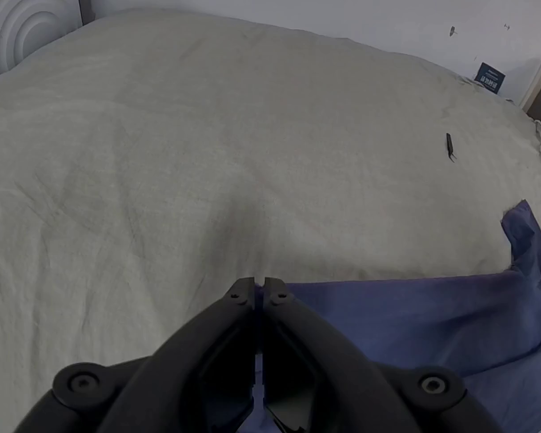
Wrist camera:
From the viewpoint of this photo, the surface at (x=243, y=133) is 0.337 metres away.
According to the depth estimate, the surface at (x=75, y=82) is 0.348 metres from the camera.
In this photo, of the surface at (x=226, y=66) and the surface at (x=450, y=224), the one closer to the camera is the surface at (x=450, y=224).
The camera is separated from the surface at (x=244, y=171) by 0.302 metres.
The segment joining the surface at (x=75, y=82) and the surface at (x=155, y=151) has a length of 0.297 metres.
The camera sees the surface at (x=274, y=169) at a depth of 0.312 metres.
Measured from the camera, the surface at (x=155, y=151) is 0.295 metres away.
